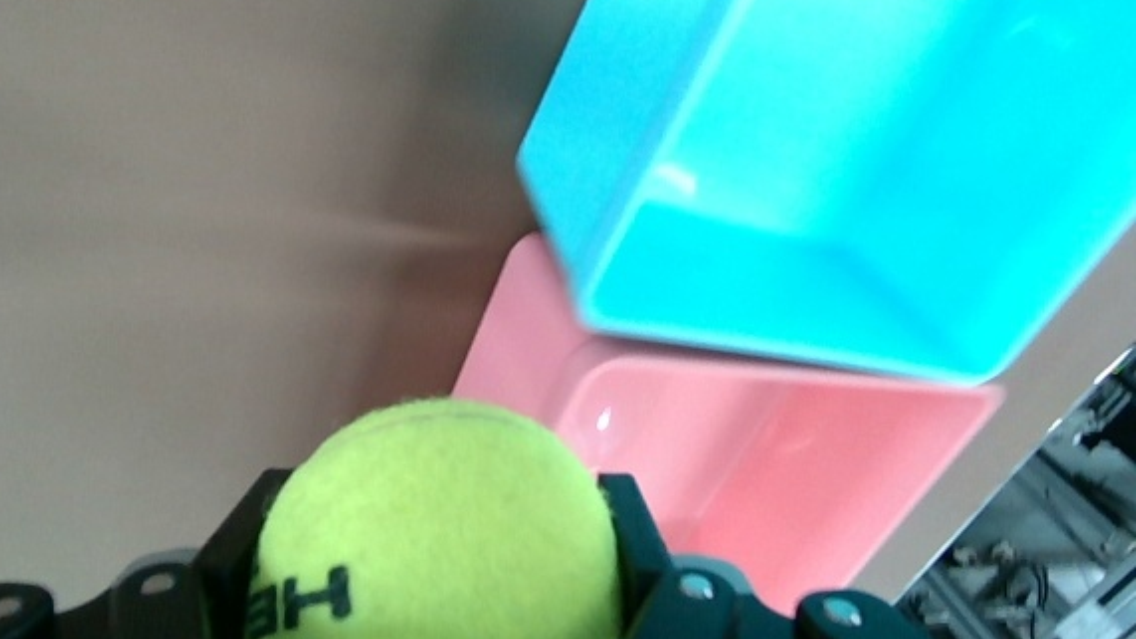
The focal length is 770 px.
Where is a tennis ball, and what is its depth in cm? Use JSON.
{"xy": [440, 562], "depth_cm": 11.3}
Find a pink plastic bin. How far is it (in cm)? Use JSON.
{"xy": [780, 472], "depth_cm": 47.8}
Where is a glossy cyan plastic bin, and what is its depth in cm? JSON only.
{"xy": [828, 136], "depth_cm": 36.5}
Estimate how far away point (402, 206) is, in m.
0.313
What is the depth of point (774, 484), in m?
0.481
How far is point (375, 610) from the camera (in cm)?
11.1
